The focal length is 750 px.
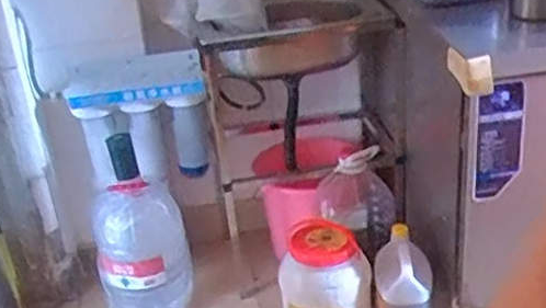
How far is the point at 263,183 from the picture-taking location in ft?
6.702

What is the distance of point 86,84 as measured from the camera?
1.941m

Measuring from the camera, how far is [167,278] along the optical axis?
1.942 m

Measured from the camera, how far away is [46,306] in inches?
77.32

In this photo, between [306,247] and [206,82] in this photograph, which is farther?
[206,82]

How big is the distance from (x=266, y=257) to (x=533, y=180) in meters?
0.834

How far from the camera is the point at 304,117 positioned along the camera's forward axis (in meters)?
2.046

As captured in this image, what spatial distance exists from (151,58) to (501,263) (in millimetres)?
1043

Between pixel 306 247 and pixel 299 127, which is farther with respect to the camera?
pixel 299 127

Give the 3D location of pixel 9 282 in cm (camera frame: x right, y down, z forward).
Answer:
(-67.2, 32.7, 189.1)

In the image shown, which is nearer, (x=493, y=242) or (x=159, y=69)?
(x=493, y=242)

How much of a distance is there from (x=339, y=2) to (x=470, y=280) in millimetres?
761

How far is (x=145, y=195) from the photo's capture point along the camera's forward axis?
6.227ft

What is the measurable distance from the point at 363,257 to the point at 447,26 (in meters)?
0.541

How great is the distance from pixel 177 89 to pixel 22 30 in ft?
1.580

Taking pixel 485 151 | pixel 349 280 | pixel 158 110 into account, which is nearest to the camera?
pixel 485 151

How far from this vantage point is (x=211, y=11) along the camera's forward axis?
6.434ft

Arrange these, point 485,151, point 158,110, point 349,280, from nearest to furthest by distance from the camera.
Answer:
point 485,151, point 349,280, point 158,110

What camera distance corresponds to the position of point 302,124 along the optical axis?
2.046 meters

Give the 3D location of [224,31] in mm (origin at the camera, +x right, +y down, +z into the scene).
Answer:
(-132, -333, 2041)

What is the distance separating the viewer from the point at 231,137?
2122 millimetres

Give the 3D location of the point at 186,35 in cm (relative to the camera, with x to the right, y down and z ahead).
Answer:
(-23.6, -32.5, 206.6)

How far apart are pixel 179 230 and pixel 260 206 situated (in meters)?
0.253
